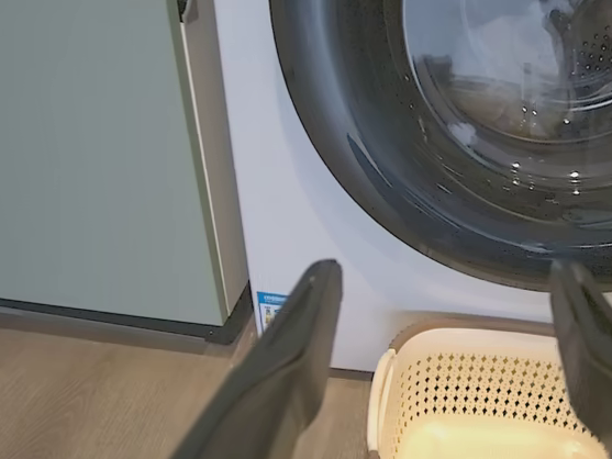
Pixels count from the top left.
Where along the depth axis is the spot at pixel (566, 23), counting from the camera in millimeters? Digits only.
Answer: 387
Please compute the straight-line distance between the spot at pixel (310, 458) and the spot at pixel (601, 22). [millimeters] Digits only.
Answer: 536
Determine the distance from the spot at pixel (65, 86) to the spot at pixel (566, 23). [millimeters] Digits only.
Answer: 433
